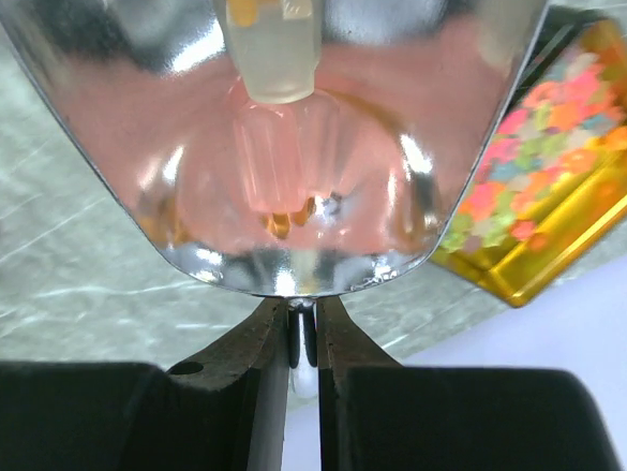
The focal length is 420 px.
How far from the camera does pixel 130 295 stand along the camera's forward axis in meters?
0.316

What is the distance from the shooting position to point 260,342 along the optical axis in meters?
0.091

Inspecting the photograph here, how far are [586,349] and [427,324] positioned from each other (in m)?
0.176

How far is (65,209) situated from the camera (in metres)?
0.265

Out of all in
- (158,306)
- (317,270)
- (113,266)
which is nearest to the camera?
(317,270)

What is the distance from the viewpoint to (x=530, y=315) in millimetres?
483

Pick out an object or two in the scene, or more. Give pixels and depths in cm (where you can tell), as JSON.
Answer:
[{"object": "gold tin", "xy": [553, 189], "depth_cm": 34.6}, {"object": "shiny metal scoop", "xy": [281, 145]}]

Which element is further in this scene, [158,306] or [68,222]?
[158,306]

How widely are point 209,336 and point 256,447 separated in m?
0.314

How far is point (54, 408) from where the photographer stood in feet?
0.108

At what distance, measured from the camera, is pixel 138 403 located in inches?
1.30

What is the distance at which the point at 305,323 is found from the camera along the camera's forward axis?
0.380 ft

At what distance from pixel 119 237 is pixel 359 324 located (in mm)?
227

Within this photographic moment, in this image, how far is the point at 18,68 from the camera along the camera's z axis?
0.215 meters

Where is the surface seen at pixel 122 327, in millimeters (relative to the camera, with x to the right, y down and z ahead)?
(-151, 73, 333)

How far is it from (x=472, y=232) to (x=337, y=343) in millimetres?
291

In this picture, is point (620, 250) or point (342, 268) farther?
point (620, 250)

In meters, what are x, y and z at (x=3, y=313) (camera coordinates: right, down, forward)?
(-0.220, 0.056, 0.299)
